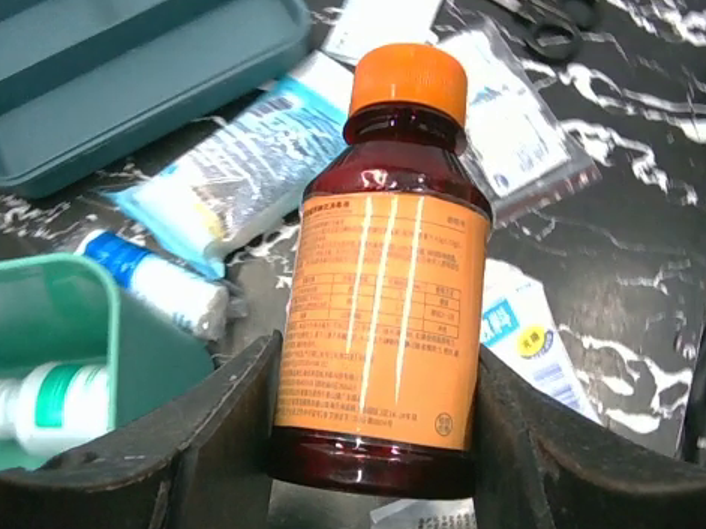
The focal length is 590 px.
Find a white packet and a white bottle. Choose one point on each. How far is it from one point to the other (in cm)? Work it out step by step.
White packet: pixel (526, 164), depth ≈ 34.0 cm
White bottle: pixel (56, 409), depth ≈ 26.7 cm
Gap across the image ≈ 26.6 cm
Depth gap = 34.0 - 26.7 = 7.3 cm
Straight-line distance = sqrt(gap across the image^2 + depth gap^2) = sqrt(26.6^2 + 7.3^2) = 27.6 cm
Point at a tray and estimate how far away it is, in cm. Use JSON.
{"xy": [143, 24], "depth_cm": 37.5}
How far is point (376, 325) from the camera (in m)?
0.110
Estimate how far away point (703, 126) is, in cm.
34.8
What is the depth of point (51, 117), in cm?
37.3
